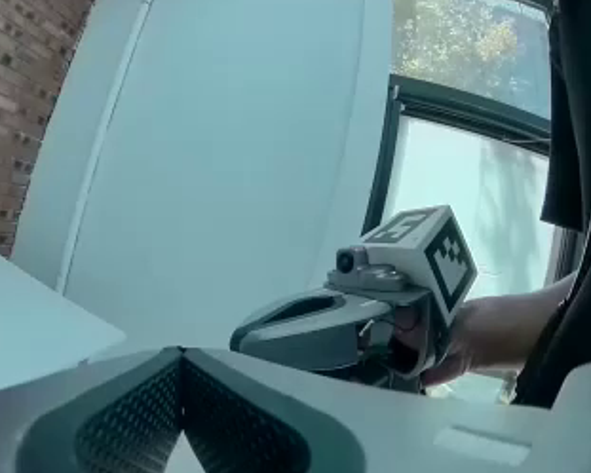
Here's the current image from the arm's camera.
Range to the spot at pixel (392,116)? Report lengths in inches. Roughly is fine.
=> I'd estimate 43 in.
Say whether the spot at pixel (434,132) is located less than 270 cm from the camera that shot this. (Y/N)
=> Y
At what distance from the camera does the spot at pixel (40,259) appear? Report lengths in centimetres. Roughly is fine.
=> I'd estimate 91 cm.
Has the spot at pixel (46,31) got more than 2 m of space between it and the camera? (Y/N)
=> N
